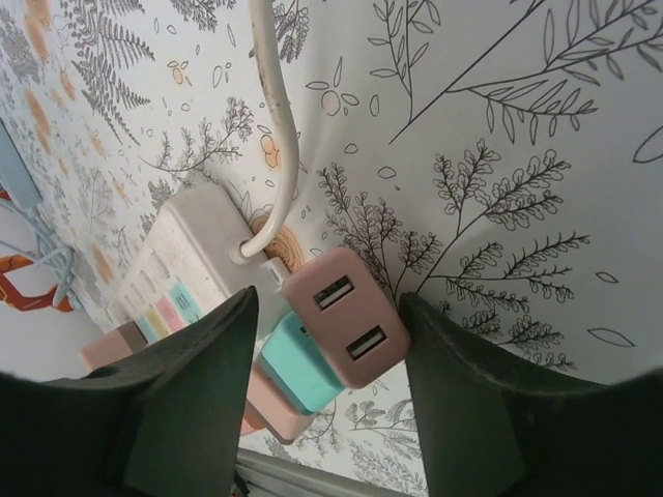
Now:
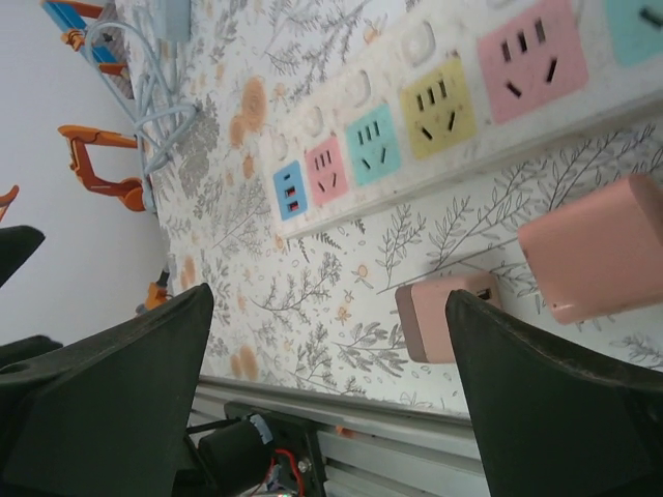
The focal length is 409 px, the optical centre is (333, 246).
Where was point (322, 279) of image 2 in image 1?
hidden
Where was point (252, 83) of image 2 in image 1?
[94, 248]
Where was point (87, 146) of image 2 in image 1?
[6, 274]
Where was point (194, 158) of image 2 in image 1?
[89, 282]
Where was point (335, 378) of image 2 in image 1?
hidden
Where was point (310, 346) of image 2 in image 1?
hidden
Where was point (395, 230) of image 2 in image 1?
hidden
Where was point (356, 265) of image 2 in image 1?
hidden
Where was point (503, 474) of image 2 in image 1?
on the gripper
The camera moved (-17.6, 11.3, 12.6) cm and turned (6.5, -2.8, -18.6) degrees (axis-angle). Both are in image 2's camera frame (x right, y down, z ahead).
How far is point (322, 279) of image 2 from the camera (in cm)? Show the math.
Same point in image 1: hidden, so can't triangulate
Estimated depth ≈ 31.3 cm
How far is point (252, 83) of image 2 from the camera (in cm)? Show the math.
Same point in image 1: (94, 248)
Lens distortion: small
Corrected for the turn = (94, 248) rotated by (-6.5, 2.8, 18.6) degrees = (125, 222)
Shift in y = 222 − 83 = 139 px
Pixels from centre = 222 − 246 = -24 px
Depth = (focal length × move down − pixels from centre × move ahead) / shift = (409 × 11.3 − (-24) × 12.6) / 139 = (4621.7 − (-302.4)) / 139 = 4924.1 / 139 = 35.4 cm
